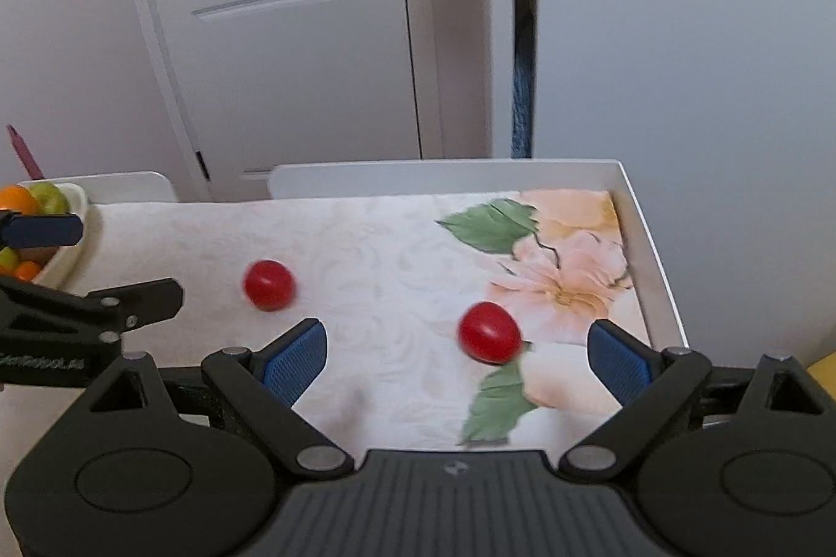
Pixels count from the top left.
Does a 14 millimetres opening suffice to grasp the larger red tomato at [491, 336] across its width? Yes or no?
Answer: No
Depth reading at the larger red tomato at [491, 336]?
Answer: 234 millimetres
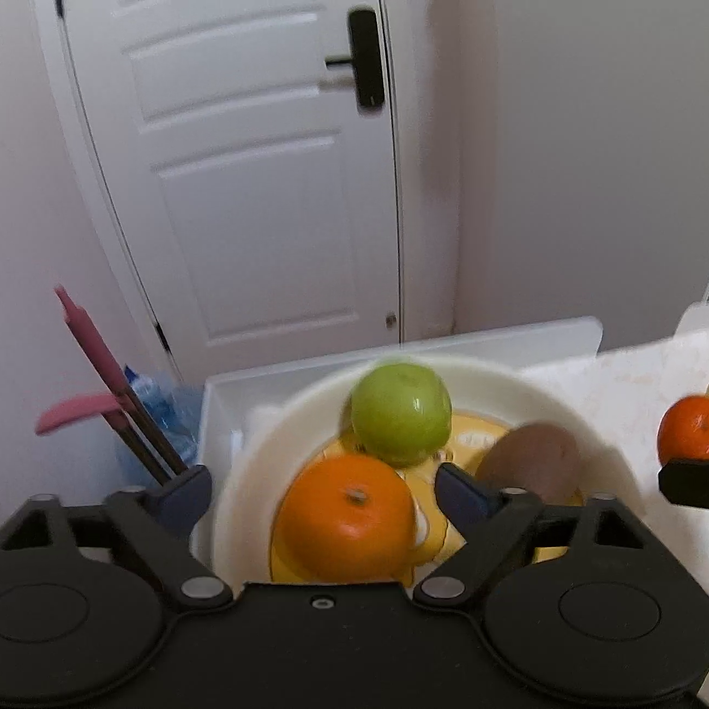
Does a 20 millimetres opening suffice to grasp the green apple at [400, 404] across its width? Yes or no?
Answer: No
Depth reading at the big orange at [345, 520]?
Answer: 144 millimetres
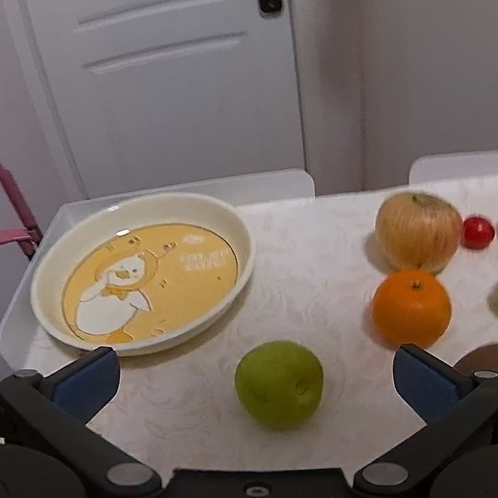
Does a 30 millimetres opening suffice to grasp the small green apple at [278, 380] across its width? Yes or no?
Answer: No
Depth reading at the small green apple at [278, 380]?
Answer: 239 millimetres
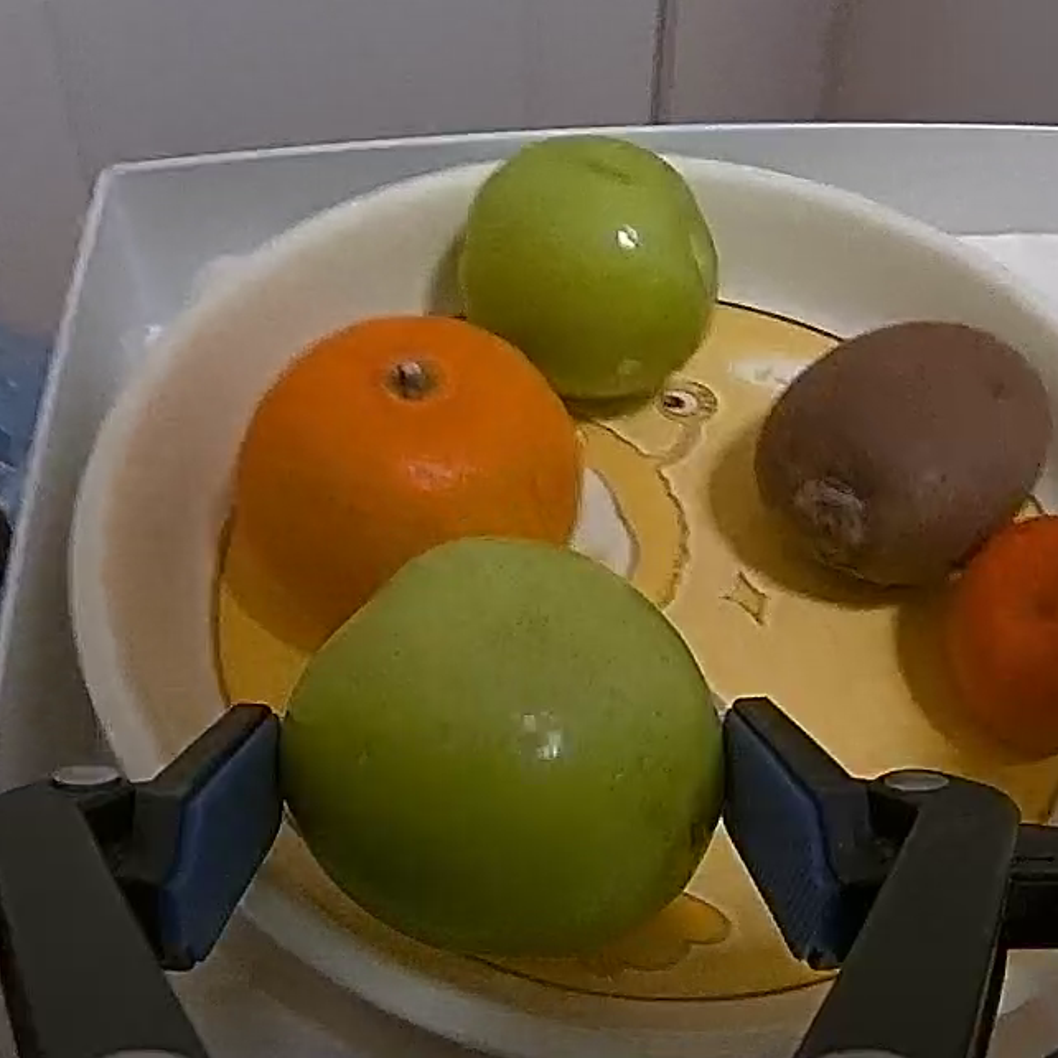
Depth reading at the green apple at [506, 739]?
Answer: 125 millimetres
